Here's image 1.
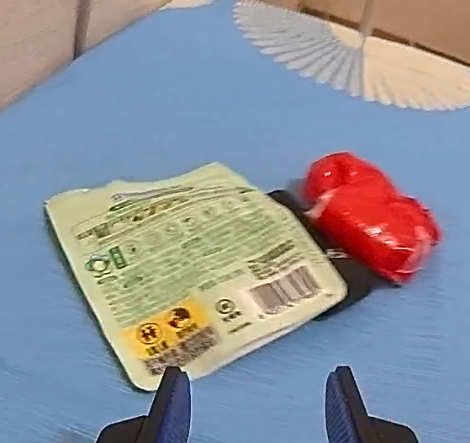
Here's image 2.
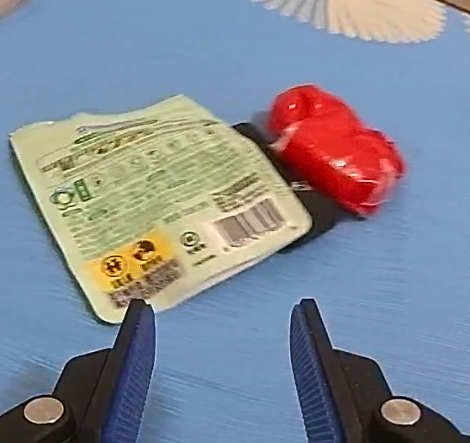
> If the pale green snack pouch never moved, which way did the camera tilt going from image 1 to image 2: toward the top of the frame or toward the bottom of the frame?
toward the bottom of the frame
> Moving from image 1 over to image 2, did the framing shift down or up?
down
